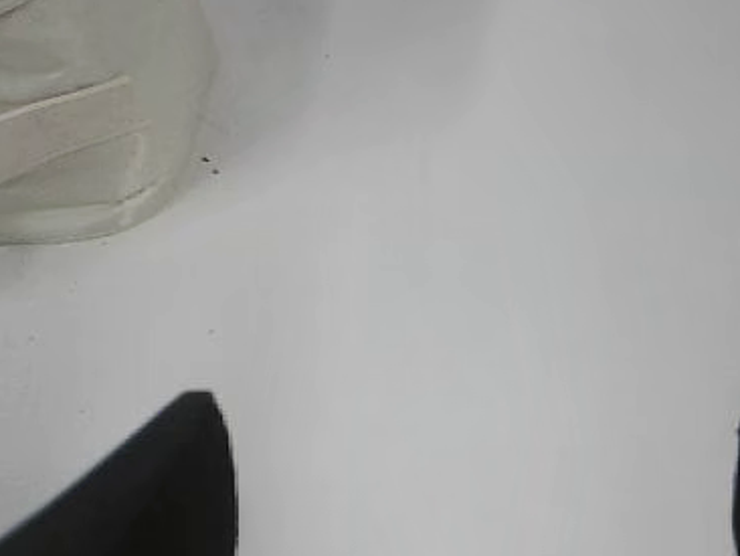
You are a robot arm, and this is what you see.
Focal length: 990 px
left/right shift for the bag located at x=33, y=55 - 0.149 m to the left
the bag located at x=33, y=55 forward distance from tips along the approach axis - 0.238 m
